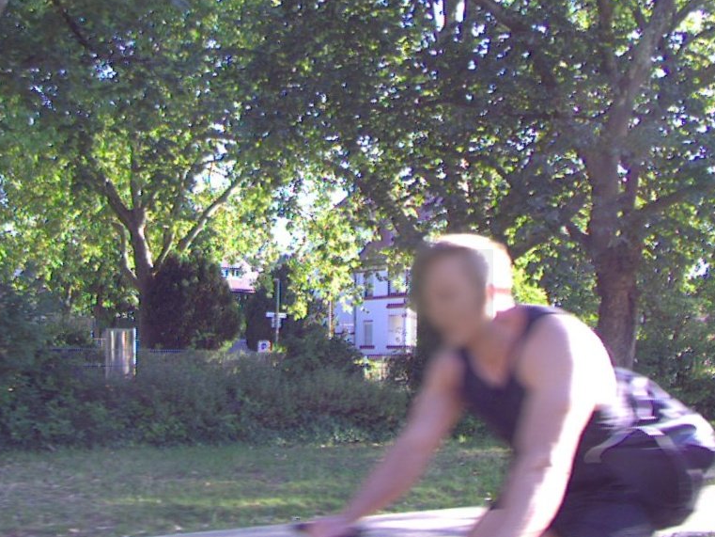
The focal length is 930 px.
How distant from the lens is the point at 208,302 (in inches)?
1275

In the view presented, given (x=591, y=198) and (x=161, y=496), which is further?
(x=591, y=198)

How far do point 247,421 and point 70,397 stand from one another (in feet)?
7.35

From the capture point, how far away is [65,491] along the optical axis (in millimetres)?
7139

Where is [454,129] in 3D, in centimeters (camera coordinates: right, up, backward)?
(121, 176, -1293)

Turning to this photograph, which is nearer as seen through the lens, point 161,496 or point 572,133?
point 161,496

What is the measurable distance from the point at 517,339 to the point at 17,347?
25.5ft

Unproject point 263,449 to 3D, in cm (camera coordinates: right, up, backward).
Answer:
(-100, -184, -971)

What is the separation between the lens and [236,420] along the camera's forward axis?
11.1 metres

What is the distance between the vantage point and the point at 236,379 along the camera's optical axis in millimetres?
11772

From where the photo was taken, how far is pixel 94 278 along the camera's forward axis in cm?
5490

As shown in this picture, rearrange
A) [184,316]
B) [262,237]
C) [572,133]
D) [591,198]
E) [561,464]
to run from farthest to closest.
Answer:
[262,237] > [184,316] > [591,198] > [572,133] > [561,464]

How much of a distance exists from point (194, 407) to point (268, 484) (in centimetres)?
304

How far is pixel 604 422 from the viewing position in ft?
7.99

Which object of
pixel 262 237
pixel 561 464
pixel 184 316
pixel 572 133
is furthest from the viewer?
pixel 262 237

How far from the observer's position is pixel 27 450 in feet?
28.6

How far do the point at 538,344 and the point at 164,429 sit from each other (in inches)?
332

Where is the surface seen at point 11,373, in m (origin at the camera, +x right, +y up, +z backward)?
(-3.81, -1.10, -9.70)

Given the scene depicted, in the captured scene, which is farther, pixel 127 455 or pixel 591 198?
pixel 591 198

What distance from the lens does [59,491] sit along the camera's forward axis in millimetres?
7213

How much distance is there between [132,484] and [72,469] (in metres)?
0.73

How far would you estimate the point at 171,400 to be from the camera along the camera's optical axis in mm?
10850

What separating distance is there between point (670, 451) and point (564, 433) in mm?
280
